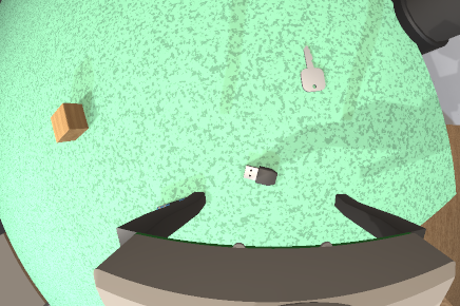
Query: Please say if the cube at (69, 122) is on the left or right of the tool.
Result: Left, that's it.
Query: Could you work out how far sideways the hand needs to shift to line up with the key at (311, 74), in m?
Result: Best guess: 0.040 m right.
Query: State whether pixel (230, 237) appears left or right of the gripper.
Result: Left.
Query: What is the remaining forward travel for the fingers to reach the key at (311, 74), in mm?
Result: That'd be 33 mm.
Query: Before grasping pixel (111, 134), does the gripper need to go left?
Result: yep
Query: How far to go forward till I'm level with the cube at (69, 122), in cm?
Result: I'd say 0.8 cm.
